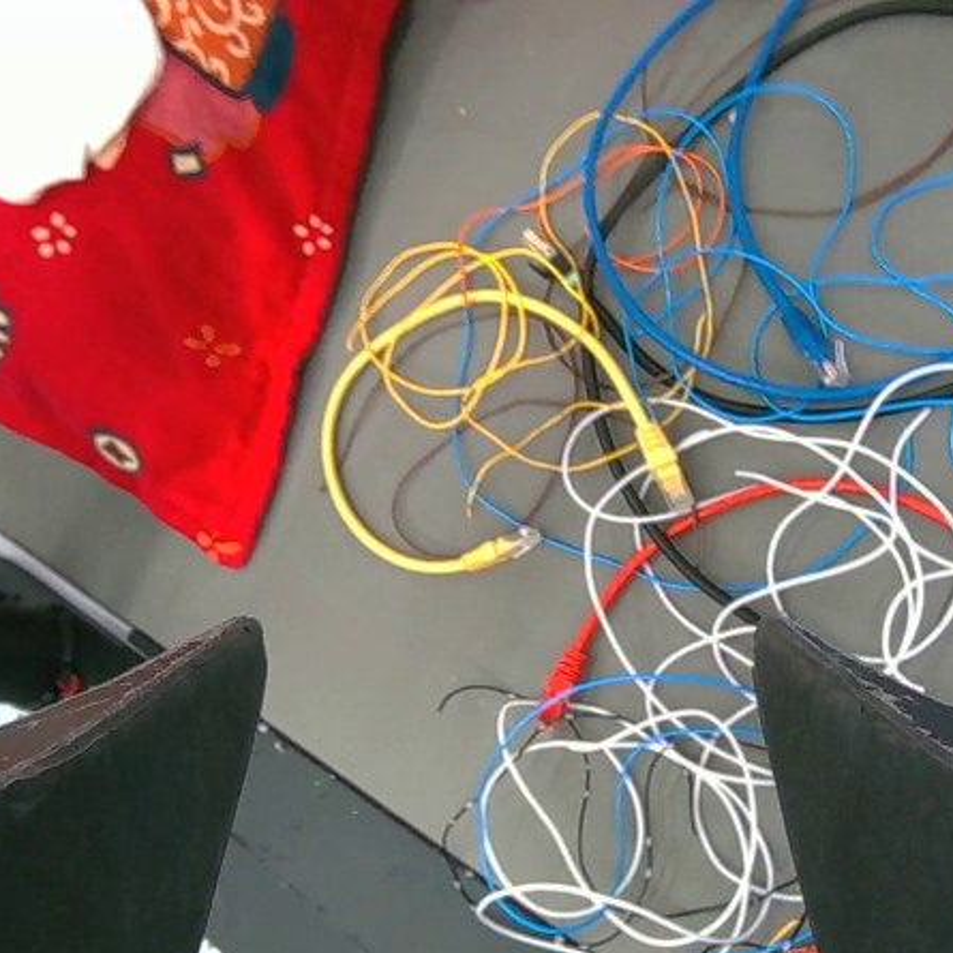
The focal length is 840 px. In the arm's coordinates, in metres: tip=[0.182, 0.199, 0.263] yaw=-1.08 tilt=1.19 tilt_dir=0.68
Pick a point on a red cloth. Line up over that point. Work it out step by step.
Red cloth: pixel (131, 320)
Going straight down, the gripper lands at: (747, 710)
Error right in the image ≈ -0.314 m
Error up in the image ≈ 0.217 m
Image right, in the arm's axes = (cos(yaw), sin(yaw)) = (cos(-1.08), sin(-1.08)) = (0.471, -0.882)
Image up, in the arm's axes = (-sin(yaw), cos(yaw)) = (0.882, 0.471)
Move = error right · image right + error up · image up = -0.314 · (0.471, -0.882) + 0.217 · (0.882, 0.471) = (0.044, 0.379) m
Goal = tip + move = (0.182, 0.199) + (0.044, 0.379) = (0.226, 0.578) m
Length of the move = √(0.044² + 0.379²) = 0.382 m
Lined up before the move (within 0.02 m)? 0.382 ≥ 0.02, so no
